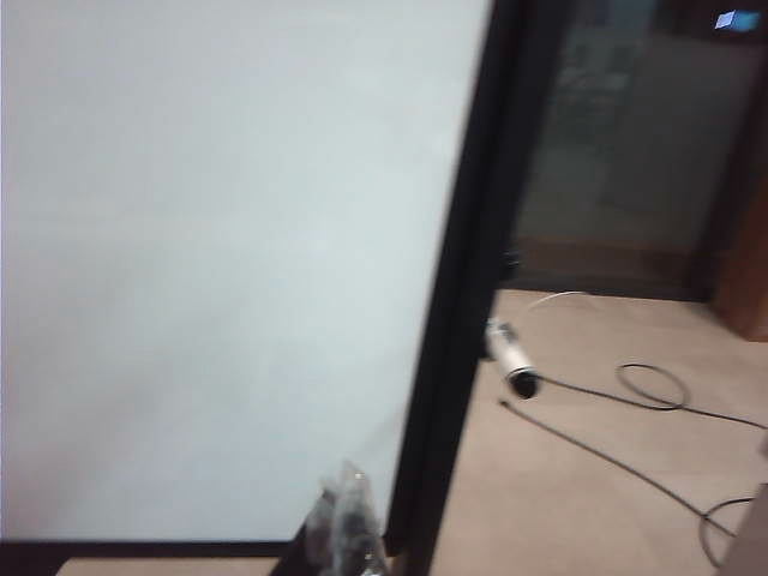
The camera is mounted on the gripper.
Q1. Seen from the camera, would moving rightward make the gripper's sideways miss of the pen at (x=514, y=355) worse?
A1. no

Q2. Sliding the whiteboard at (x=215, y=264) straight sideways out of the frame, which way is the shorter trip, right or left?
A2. left

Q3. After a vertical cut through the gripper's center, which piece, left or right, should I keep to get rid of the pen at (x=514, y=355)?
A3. left

